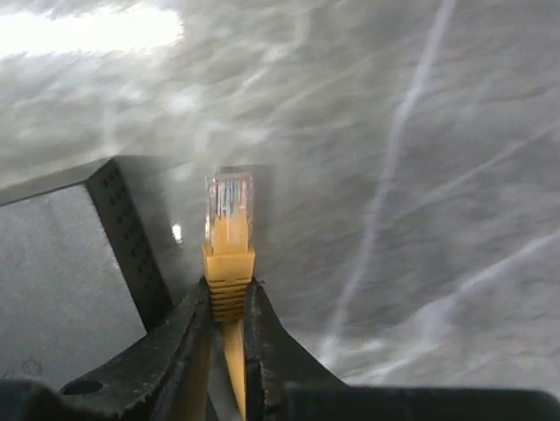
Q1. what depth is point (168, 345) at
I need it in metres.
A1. Looks like 0.093m.

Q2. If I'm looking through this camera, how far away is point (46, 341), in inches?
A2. Looks like 4.9in.

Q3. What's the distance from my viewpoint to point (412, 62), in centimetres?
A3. Looks like 12.7cm.

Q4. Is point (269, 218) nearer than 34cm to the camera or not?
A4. Yes

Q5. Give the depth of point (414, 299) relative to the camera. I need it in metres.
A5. Point (414, 299) sits about 0.150m away.

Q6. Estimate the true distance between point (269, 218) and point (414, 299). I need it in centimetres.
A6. Around 5.0cm, point to point.

